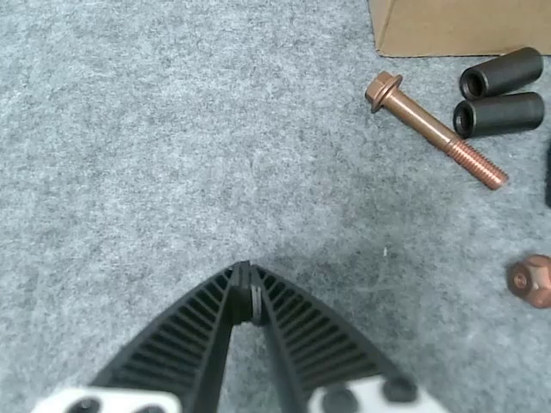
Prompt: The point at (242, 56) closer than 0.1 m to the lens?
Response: no

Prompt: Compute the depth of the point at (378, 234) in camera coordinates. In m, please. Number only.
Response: 0.168

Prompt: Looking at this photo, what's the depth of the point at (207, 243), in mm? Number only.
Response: 167

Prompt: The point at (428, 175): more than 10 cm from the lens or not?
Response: yes

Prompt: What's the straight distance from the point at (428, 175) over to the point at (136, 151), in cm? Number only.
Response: 13.7

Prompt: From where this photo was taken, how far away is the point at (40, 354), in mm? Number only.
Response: 149

